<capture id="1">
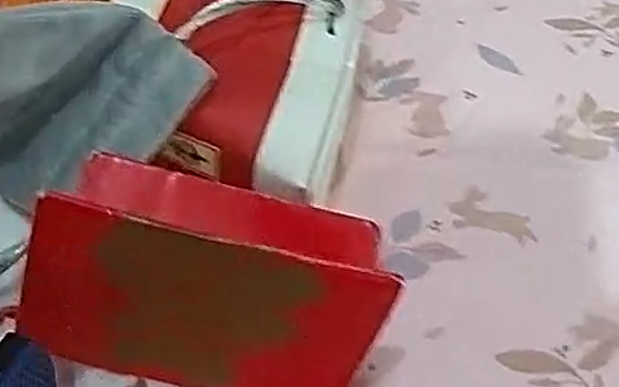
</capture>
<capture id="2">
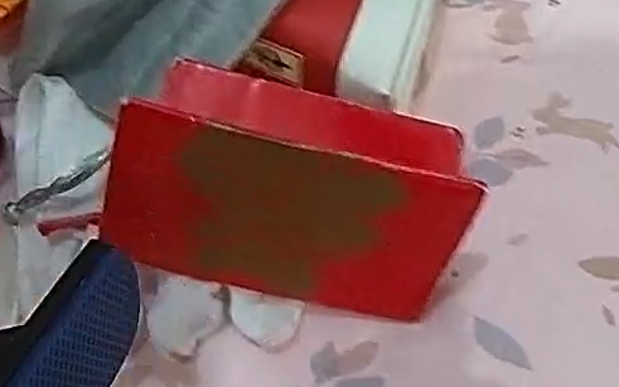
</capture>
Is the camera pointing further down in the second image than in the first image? Yes
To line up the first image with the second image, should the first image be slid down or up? Up
